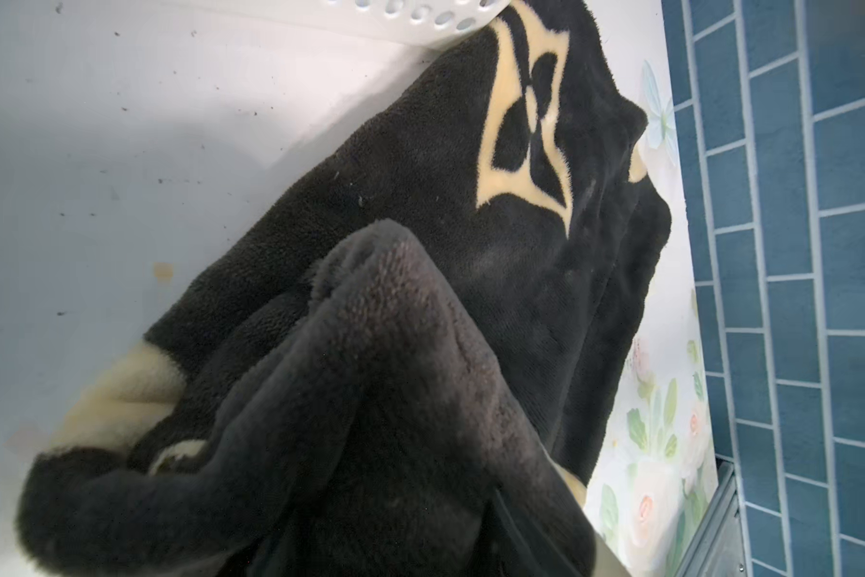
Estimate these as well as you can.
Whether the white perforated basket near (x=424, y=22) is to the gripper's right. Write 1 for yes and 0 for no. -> 1
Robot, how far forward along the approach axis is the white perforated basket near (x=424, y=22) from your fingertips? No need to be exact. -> 12 cm ahead.
